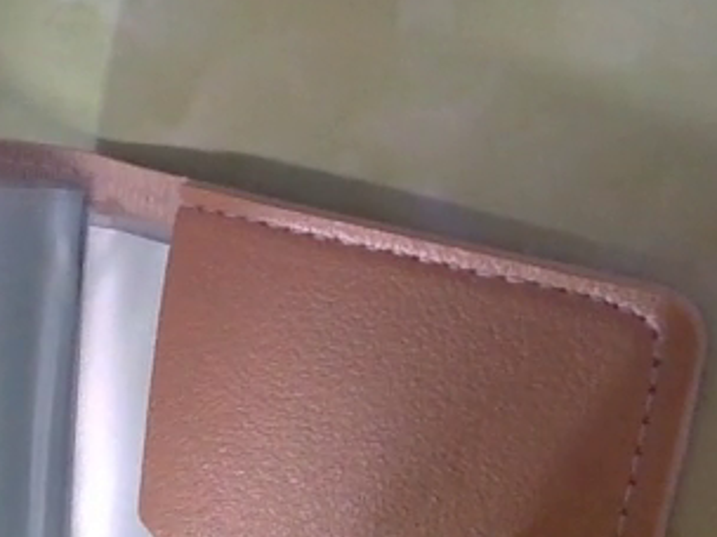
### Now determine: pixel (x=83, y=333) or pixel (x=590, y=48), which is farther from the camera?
Pixel (x=83, y=333).

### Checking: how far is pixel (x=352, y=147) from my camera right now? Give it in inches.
3.9 in.

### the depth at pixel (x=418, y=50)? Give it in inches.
3.7 in.

